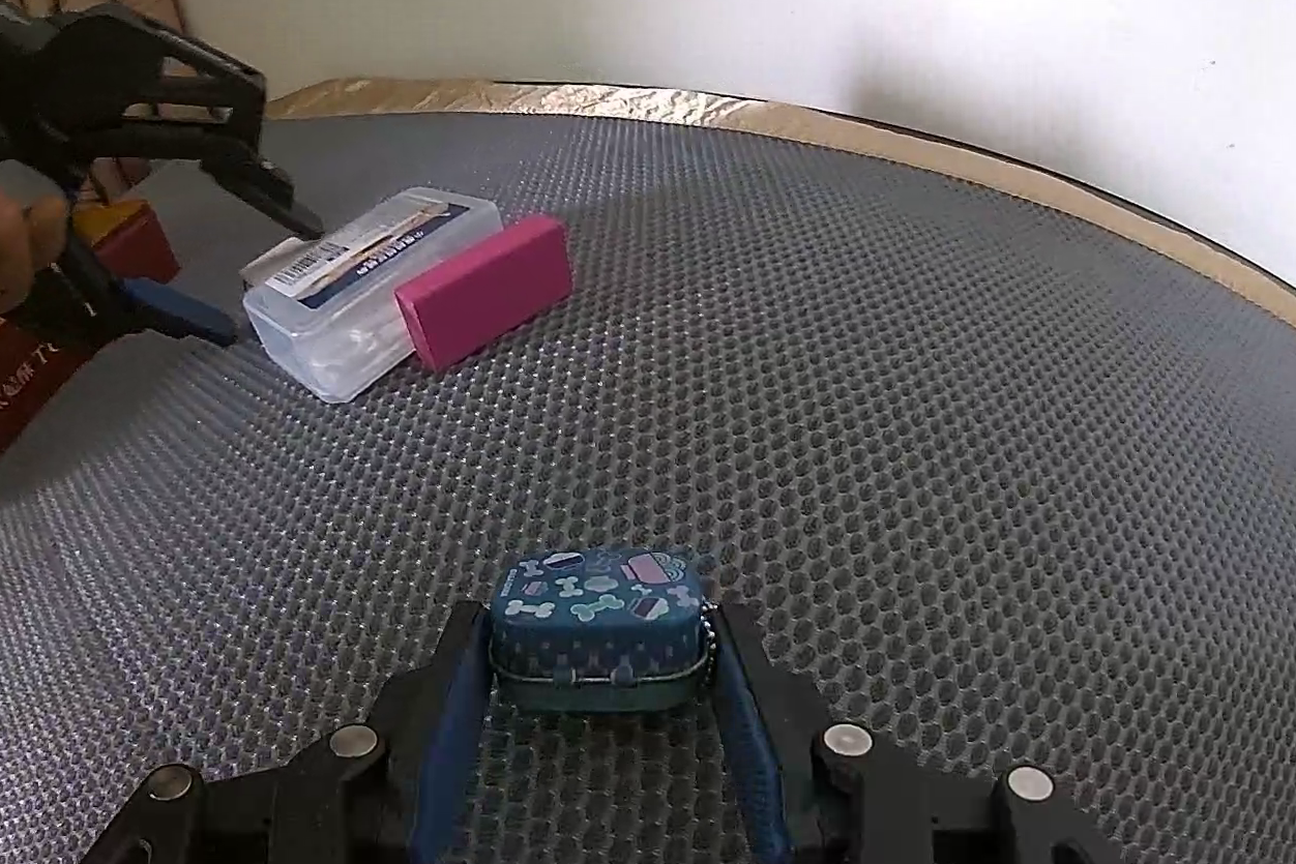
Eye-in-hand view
Give the 3D distance separating the small blue tin seen at (x=593, y=628) and the pink block seen at (x=489, y=292). Give it in metres.
~0.136 meters
How far away from the viewer does the small blue tin sit? Give it in metres.
~0.102 meters
Does the small blue tin measure wider than 0.05 meters across? (yes/no)
No
Could you estimate how far the pink block is from the camera? Give it in metres.
~0.205 meters
